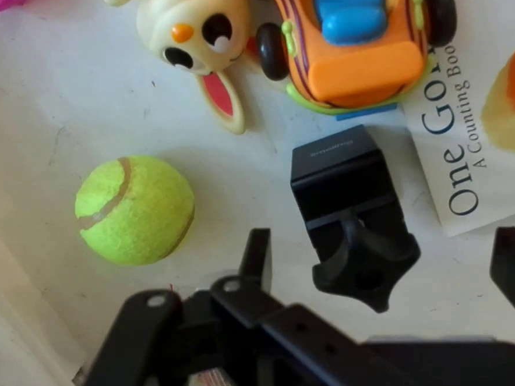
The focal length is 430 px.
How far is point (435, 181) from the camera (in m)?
0.257
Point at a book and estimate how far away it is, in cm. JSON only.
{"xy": [511, 167], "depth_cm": 25.5}
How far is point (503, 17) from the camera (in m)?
0.228
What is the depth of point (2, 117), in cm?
25.1
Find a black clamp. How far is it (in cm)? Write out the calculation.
Position in the image: (346, 167)
Edges: (310, 240), (401, 207)
Span in the image = sqrt((401 - 310)^2 + (240 - 207)^2) = 97 px
True span ≈ 4.6 cm
Depth = focal length * true span / span in the image = 430 * 4.6 / 97 = 20.4 cm
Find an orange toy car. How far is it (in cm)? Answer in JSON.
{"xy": [368, 68], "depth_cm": 17.5}
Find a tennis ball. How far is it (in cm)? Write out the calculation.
Position in the image: (136, 208)
Edges: (100, 255), (167, 162)
Span in the image = sqrt((167 - 100)^2 + (255 - 162)^2) = 115 px
True span ≈ 5.9 cm
Depth = focal length * true span / span in the image = 430 * 5.9 / 115 = 22.1 cm
